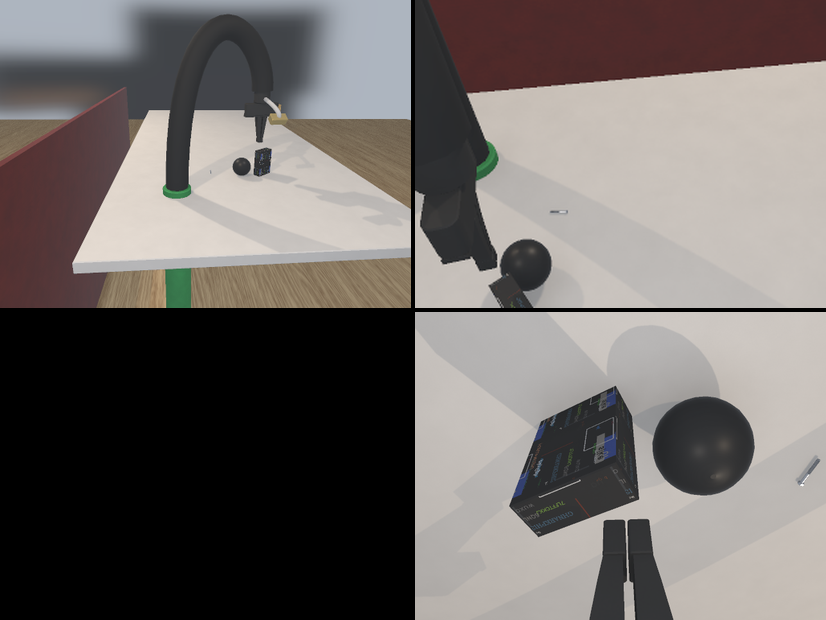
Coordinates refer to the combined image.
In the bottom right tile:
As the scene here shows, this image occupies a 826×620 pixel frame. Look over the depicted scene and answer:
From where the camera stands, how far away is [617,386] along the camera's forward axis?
23.3 cm

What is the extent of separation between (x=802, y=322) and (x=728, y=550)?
8.62 inches

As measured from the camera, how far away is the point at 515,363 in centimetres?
22.3

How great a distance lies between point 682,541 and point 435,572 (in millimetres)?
264

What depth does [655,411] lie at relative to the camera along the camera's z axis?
0.24m

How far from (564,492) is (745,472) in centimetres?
11.5

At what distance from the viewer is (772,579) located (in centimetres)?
37.0

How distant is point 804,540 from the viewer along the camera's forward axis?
1.088ft

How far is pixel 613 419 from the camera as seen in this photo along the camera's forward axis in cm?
19.3

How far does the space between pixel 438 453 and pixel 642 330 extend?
0.606 feet

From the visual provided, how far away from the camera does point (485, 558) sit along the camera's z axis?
13.45 inches

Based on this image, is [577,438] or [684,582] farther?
[684,582]

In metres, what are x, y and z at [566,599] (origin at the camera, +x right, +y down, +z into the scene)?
(-0.063, 0.156, 0.387)

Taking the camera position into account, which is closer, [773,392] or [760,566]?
[773,392]

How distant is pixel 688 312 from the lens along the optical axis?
205 millimetres

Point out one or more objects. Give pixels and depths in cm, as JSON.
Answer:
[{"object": "box", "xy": [579, 465], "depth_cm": 17.1}, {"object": "ball", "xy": [703, 446], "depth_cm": 19.2}, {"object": "bolt", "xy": [808, 472], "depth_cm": 27.7}]

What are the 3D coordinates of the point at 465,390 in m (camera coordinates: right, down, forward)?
(-0.109, -0.054, 0.233)

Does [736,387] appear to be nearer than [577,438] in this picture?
No
